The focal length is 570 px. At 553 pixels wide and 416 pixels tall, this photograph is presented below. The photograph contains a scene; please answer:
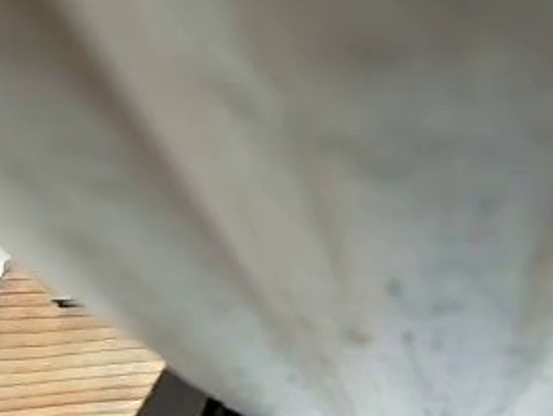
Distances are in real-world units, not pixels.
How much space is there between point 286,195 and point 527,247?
2.1cm

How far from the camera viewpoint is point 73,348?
0.254m

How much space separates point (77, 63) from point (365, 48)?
0.019 m

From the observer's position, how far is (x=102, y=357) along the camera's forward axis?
0.247 m

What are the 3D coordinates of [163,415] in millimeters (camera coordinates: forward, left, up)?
(69, 13, -24)

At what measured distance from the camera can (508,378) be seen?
2.28 inches

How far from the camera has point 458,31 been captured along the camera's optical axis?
3.7 centimetres

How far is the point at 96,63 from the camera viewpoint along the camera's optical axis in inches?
1.74

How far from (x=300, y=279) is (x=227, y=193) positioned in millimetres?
10

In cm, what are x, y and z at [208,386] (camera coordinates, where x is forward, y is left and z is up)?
(6.8, 0.8, -2.1)

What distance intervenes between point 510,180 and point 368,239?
1.3cm

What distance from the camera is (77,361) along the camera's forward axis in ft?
0.814

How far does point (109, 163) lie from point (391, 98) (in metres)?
0.022

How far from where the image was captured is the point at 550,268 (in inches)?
1.88

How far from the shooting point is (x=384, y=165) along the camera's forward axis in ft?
0.142

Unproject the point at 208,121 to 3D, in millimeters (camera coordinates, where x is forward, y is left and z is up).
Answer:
(45, 5, 6)

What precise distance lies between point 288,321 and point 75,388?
8.15 inches

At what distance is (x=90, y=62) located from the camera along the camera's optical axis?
4.4 centimetres
